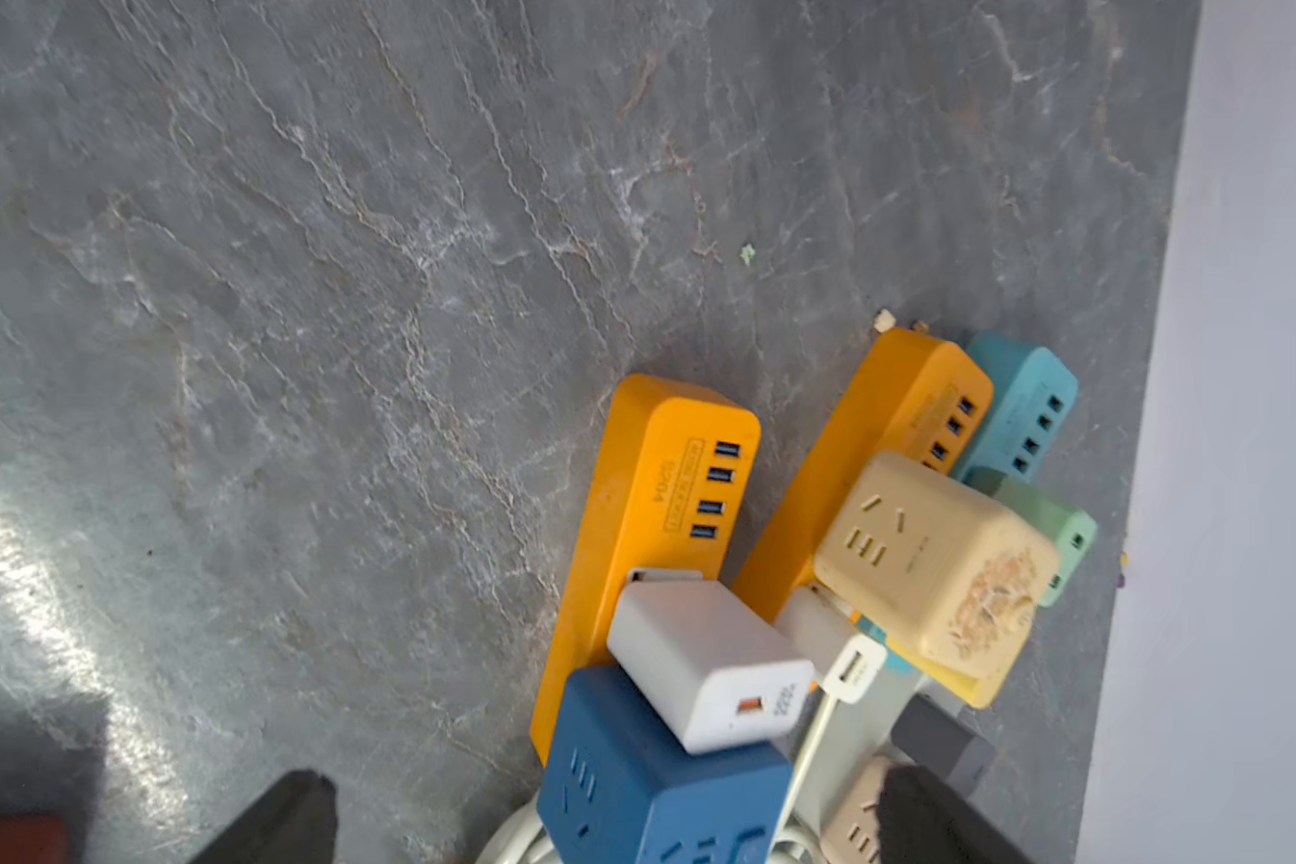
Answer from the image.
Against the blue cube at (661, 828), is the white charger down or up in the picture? up
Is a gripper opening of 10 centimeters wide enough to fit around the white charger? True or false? True.
